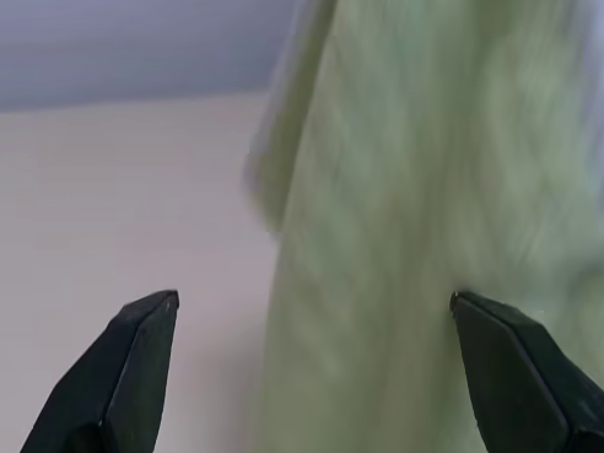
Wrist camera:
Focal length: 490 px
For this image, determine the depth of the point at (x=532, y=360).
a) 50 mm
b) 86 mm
b)
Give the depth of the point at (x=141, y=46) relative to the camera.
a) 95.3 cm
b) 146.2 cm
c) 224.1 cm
a)
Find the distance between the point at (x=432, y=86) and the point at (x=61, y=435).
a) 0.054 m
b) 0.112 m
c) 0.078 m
b)
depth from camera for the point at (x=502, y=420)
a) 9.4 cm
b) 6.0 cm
a)
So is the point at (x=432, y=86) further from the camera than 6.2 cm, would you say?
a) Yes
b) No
a)
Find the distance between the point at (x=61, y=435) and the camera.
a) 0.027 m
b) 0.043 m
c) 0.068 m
c)
